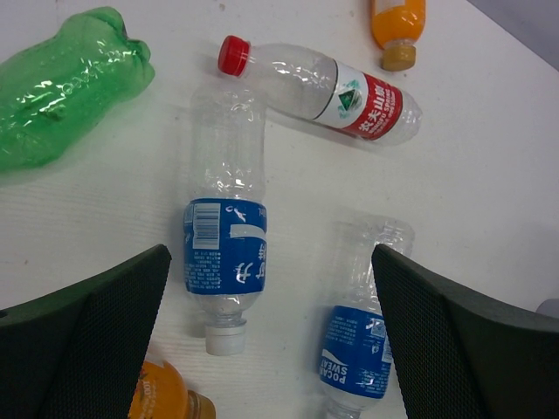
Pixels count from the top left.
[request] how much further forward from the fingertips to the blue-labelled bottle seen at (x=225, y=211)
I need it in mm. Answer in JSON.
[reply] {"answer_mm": 83}
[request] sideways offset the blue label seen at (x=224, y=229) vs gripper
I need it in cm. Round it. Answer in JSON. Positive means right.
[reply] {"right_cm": -3}
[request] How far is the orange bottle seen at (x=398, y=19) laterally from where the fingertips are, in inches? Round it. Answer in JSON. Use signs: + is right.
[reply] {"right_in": 6}
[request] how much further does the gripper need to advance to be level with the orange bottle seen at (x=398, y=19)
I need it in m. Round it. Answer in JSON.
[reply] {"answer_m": 0.36}
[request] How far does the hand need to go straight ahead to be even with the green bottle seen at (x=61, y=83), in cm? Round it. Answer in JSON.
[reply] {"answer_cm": 12}
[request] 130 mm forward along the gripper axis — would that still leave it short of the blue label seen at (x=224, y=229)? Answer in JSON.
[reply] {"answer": false}
